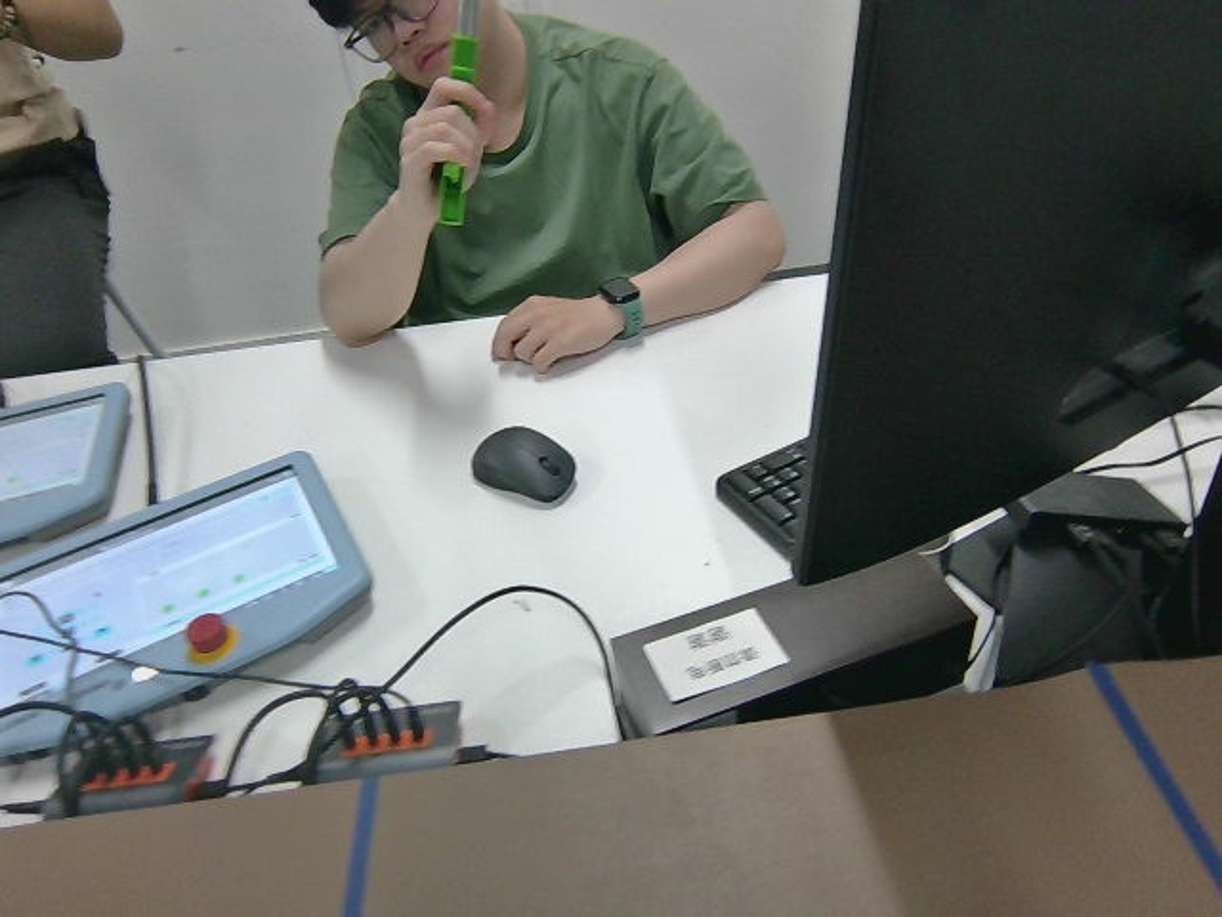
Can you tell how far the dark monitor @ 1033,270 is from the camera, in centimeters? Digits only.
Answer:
42.5
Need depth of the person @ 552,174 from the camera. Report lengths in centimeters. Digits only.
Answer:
107.2
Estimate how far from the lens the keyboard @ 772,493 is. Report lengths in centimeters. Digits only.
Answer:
74.8
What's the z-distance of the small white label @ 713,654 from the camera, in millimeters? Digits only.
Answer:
559
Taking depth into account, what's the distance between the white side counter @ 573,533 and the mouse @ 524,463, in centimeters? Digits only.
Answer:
8.5
